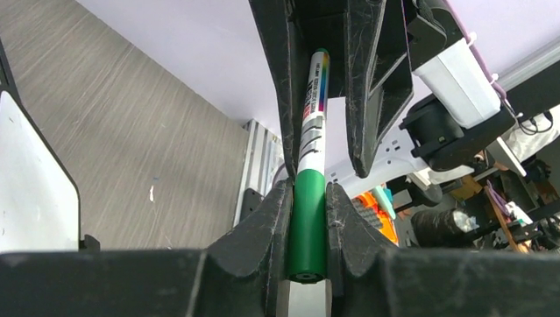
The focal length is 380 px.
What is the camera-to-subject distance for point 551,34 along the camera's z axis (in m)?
0.737

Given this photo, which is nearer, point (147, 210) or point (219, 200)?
point (147, 210)

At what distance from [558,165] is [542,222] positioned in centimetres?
146.9

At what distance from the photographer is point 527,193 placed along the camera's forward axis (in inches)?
172.09

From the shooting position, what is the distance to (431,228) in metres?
3.356

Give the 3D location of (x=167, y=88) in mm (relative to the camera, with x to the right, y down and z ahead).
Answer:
(-214, -135, 744)

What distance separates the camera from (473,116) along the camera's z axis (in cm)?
45.1

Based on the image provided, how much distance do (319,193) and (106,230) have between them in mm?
457

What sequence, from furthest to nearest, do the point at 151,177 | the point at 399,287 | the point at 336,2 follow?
the point at 151,177, the point at 336,2, the point at 399,287

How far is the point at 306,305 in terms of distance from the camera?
2.329 feet

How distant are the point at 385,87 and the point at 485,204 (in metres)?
3.795

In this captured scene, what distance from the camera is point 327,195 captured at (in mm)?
123

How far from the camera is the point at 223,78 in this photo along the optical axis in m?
0.828

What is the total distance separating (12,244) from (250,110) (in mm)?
645

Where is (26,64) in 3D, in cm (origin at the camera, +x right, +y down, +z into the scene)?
(-35.2, -13.2, 55.1)

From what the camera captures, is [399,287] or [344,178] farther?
[344,178]

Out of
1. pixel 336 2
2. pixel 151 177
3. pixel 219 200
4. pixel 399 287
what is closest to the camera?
pixel 399 287

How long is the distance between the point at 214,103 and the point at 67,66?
1.073 feet

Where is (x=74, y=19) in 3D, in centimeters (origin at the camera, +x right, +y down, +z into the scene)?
(-34.7, -23.6, 65.8)

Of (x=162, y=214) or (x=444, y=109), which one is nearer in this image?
(x=444, y=109)

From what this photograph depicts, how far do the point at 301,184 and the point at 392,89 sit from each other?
99 mm

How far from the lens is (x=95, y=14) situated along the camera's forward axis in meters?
0.724

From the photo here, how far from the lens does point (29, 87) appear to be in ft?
1.755
